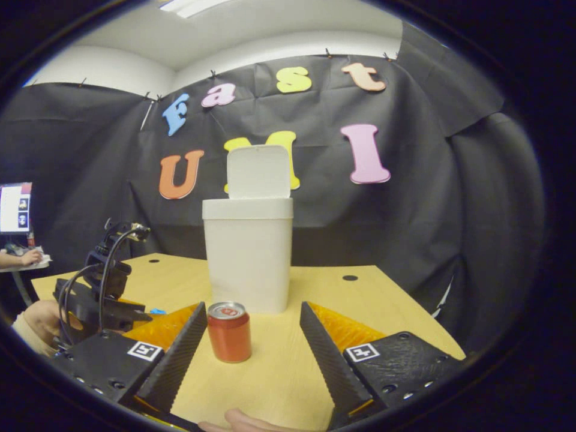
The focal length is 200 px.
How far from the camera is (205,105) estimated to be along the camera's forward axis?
0.909 m

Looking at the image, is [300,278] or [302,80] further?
[302,80]

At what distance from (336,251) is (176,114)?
1321 millimetres

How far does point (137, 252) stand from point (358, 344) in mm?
1337

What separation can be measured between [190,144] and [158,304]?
3.067 ft

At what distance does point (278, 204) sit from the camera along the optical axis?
1.236 ft

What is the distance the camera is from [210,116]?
89.8 centimetres

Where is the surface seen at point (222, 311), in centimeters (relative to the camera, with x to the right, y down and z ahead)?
(-8.5, 14.9, 22.3)

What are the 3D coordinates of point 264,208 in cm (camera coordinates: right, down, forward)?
(-4.6, -1.7, 37.4)

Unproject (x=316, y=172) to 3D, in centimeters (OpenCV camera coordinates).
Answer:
(12.0, -20.1, 76.5)

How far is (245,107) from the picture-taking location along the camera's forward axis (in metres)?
0.861

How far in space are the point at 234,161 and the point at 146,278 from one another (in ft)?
1.855

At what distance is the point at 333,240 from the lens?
0.749 meters

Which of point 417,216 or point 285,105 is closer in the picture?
point 417,216

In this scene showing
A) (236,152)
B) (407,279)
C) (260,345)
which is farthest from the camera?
(407,279)

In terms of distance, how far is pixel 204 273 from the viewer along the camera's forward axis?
2.140 ft

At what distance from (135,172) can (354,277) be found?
136.0 centimetres

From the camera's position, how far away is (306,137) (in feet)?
2.568

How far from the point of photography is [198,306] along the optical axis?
120mm

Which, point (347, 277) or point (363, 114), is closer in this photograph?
point (347, 277)

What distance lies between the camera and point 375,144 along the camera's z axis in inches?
26.82

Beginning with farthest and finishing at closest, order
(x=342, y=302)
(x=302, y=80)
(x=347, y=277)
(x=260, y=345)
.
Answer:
(x=302, y=80)
(x=347, y=277)
(x=342, y=302)
(x=260, y=345)

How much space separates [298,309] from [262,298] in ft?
0.322
